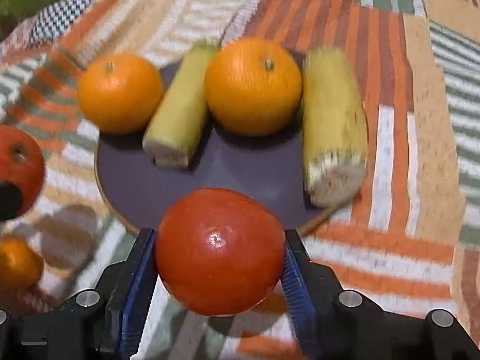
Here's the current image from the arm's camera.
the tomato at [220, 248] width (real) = 1.6 in
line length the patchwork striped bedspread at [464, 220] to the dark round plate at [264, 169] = 5.4 in
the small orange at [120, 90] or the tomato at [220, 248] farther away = the small orange
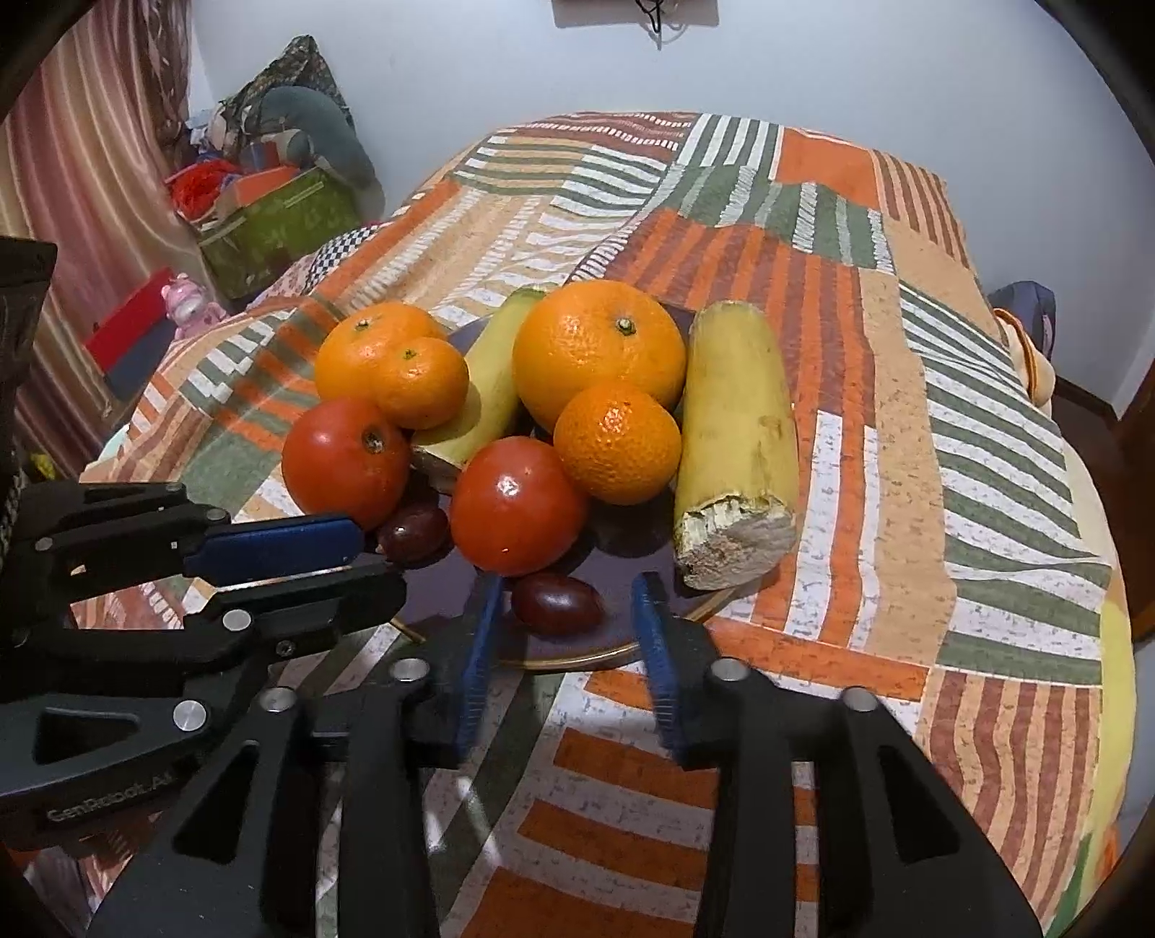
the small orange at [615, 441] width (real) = 1.4 in
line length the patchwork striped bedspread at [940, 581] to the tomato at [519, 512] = 5.9 in
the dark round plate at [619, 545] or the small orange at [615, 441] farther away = the dark round plate
